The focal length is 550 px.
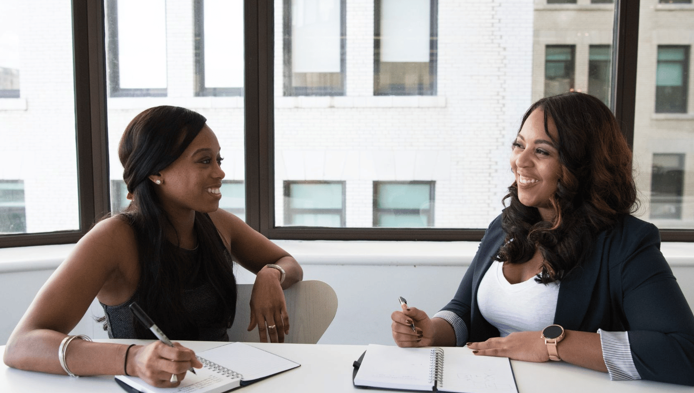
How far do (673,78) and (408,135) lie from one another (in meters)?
1.60

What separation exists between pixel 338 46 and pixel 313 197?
912 mm

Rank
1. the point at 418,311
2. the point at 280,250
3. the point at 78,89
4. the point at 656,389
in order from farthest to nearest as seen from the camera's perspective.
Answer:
1. the point at 78,89
2. the point at 280,250
3. the point at 418,311
4. the point at 656,389

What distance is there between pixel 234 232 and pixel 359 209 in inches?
50.8

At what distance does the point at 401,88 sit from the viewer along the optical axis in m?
3.27

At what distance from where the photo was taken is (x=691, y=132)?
3.29 m

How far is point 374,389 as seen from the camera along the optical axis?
3.93 ft

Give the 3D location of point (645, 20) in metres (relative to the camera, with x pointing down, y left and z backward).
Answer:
(-1.03, -1.74, -3.22)

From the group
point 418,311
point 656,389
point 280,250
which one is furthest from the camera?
point 280,250

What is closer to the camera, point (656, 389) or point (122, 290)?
point (656, 389)

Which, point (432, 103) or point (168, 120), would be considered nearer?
point (168, 120)

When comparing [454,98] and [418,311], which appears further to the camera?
[454,98]

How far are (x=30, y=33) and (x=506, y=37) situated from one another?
8.84 feet

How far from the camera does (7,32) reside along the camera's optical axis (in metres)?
2.98

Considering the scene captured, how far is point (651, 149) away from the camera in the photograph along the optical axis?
10.8ft

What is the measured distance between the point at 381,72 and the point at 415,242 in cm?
103

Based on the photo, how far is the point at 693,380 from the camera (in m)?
1.21

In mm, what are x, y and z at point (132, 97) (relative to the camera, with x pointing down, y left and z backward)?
(-579, 1256, -3202)

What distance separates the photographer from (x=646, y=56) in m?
3.23

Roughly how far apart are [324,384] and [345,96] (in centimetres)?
229

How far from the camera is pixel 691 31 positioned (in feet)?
10.7

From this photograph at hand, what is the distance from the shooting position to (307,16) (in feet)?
10.6

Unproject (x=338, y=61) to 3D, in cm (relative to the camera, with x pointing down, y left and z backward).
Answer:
(-80, 5, -325)
